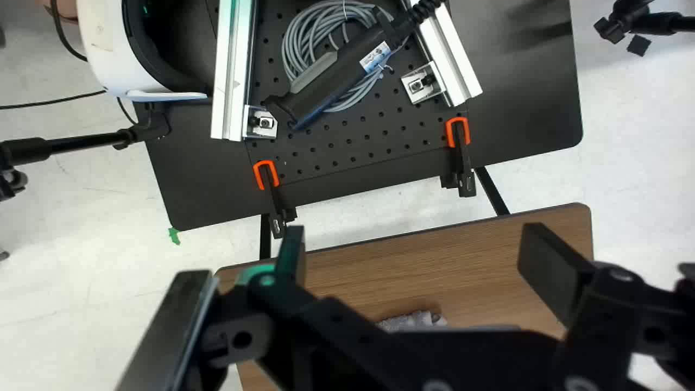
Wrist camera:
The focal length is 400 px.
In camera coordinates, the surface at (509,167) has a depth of 1324 millimeters.
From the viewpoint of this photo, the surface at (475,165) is 629 millimeters away.
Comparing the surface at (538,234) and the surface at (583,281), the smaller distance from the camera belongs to the surface at (583,281).
